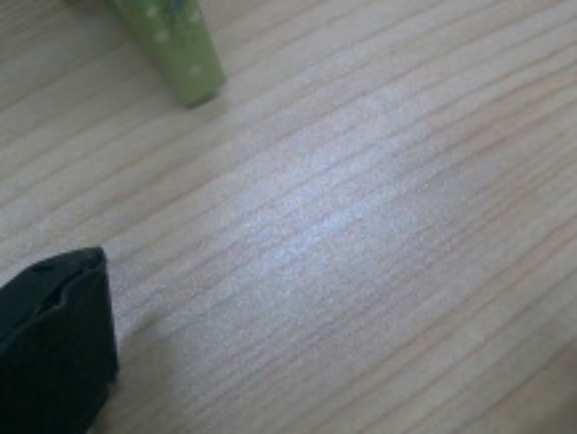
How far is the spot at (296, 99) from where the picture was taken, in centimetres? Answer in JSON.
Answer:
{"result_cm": 12.7}
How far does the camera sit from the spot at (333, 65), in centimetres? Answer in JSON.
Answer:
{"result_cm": 13.2}
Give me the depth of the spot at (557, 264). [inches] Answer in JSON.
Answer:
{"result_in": 4.2}
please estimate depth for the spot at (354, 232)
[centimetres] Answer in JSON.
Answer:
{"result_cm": 11.1}
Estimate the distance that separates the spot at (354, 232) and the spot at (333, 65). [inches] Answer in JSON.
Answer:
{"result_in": 1.7}
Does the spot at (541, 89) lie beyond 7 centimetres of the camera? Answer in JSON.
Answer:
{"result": true}
